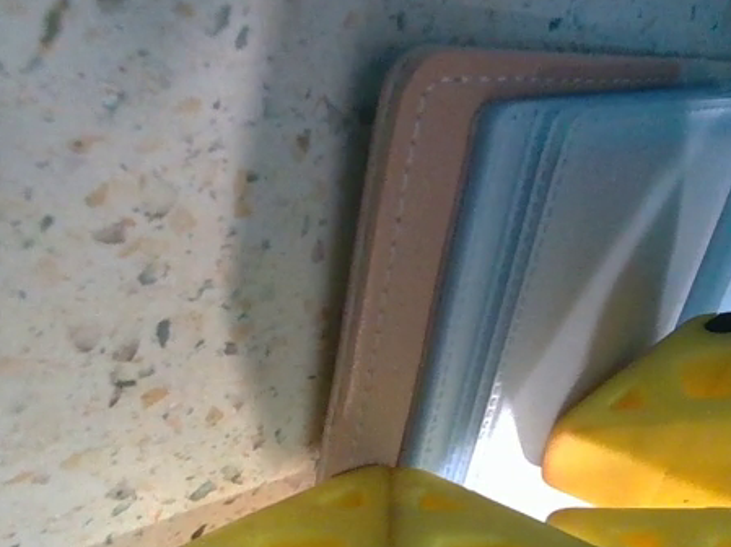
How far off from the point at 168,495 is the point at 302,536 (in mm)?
17

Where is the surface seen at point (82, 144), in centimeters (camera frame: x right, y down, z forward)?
(-2.3, -1.1, 5.2)

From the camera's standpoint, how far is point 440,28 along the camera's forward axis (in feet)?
0.23

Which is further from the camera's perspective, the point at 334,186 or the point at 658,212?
the point at 658,212

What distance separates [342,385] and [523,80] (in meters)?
0.04

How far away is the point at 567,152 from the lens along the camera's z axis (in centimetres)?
7.8

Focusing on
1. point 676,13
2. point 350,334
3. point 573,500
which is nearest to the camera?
point 350,334

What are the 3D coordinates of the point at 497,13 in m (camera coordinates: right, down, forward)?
(0.016, -0.031, 0.074)

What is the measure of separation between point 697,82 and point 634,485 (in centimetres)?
6.9

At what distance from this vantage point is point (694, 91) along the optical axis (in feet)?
0.31

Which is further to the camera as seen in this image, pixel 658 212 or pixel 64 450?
pixel 658 212

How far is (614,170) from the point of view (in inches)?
3.39

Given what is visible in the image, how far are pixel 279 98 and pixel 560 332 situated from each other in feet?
0.19

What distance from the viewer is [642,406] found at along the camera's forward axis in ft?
0.34

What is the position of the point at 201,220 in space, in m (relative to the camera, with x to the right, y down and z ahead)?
(-0.016, -0.005, 0.062)

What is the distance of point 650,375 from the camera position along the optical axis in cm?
10.9

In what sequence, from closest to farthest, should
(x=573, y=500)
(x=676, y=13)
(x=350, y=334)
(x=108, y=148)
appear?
(x=108, y=148)
(x=350, y=334)
(x=676, y=13)
(x=573, y=500)

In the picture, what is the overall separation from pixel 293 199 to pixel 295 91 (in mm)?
11

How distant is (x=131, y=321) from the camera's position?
0.06 m

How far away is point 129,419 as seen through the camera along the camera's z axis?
2.64 inches

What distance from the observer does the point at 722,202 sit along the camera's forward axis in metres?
0.11

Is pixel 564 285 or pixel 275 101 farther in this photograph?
pixel 564 285
